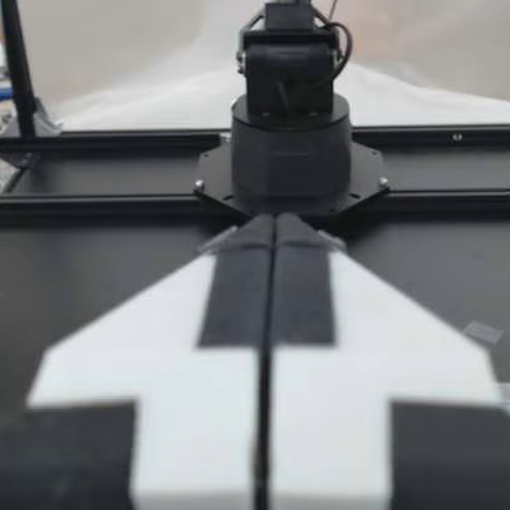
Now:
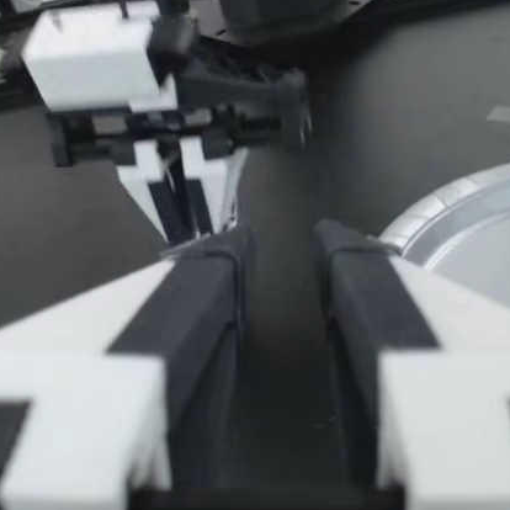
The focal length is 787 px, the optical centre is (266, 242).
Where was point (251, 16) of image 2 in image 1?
[259, 189]
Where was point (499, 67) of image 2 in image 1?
[479, 283]
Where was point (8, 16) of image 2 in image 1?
[27, 138]
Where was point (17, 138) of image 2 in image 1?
[16, 260]
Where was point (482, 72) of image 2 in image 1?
[463, 284]
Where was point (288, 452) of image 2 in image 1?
out of view
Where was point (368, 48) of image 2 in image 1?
[362, 240]
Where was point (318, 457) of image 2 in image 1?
out of view
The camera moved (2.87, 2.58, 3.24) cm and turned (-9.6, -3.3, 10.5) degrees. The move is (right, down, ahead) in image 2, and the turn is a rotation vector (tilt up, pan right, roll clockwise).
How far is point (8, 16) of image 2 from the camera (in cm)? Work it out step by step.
Same point in image 1: (27, 138)
Lens distortion: small
Corrected for the turn = (27, 138) rotated by (9.6, 3.3, -10.5) degrees = (42, 46)
Shift in x = 42 − 8 = 34 px
Pixels from centre = 42 − 266 = -224 px
Depth = (focal length × move right − pixels from centre × move ahead) ÷ shift = (787 × 2.87 − (-224) × 3.24) ÷ 34 = (2258.69 − (-725.76)) ÷ 34 = 2984.45 ÷ 34 = 87.8 cm
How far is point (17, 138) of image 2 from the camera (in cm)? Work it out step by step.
Same point in image 1: (16, 260)
Lens distortion: small
Corrected for the turn = (16, 260) rotated by (9.6, 3.3, -10.5) degrees = (59, 170)
Shift in x = 59 − 17 = 42 px
Pixels from centre = 59 − 266 = -207 px
Depth = (focal length × move right − pixels from centre × move ahead) ÷ shift = (787 × 2.87 − (-207) × 3.24) ÷ 42 = (2258.69 − (-670.68)) ÷ 42 = 2929.37 ÷ 42 = 69.7 cm
